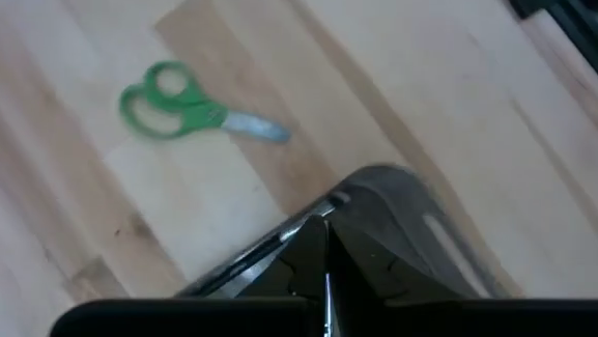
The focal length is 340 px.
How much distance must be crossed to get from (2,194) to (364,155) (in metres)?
0.28

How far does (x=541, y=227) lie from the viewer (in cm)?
23.4

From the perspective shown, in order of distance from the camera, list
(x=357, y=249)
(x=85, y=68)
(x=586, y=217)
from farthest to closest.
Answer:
(x=85, y=68) > (x=586, y=217) > (x=357, y=249)

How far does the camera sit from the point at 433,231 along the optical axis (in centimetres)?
23.5

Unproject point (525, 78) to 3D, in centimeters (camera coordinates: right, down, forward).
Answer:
(16.2, -6.4, 23.8)

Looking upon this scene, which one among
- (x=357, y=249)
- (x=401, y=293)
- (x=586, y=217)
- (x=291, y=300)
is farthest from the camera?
(x=586, y=217)

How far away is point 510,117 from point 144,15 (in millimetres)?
280

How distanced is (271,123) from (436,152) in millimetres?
121

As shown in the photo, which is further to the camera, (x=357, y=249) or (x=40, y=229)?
(x=40, y=229)

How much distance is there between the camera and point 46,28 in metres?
0.26

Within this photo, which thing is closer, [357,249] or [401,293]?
[401,293]

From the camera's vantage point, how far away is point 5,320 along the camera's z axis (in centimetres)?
25.0

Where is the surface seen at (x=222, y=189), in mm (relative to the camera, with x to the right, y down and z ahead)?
(-56, 15, 246)

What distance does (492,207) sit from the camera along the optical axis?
0.775 ft

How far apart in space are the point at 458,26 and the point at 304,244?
9.10 inches

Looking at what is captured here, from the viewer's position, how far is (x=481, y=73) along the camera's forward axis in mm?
240

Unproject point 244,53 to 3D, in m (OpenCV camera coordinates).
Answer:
(-0.041, -0.085, 0.249)

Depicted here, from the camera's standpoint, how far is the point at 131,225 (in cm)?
24.8

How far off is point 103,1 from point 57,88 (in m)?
0.07

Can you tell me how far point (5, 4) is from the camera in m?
0.26

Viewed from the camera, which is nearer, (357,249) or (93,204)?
(357,249)

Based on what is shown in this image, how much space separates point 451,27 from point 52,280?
1.150 feet

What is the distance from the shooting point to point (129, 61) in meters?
0.25
